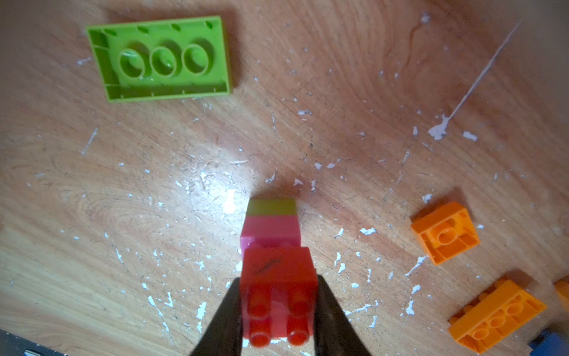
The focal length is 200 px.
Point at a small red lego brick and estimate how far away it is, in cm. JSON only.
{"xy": [279, 278], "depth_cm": 7.9}
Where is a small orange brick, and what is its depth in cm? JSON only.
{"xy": [445, 231], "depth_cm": 13.2}
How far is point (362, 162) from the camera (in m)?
0.13
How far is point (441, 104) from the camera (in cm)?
11.8
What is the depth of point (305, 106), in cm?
11.9
